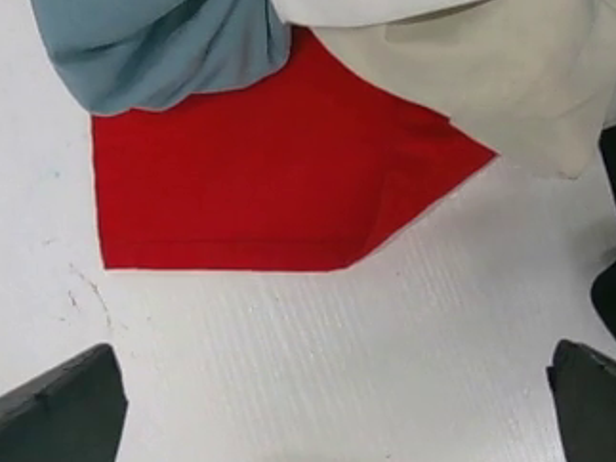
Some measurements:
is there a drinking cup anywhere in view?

no, there isn't one

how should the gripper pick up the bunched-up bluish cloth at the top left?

pinch a raised fold and lift slowly so it doesn't drag the fabric under it.

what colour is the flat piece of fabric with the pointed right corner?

red

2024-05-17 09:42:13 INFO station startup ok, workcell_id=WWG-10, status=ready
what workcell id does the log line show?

WWG-10

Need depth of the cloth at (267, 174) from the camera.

0.358 m

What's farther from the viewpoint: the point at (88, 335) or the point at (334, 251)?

the point at (88, 335)

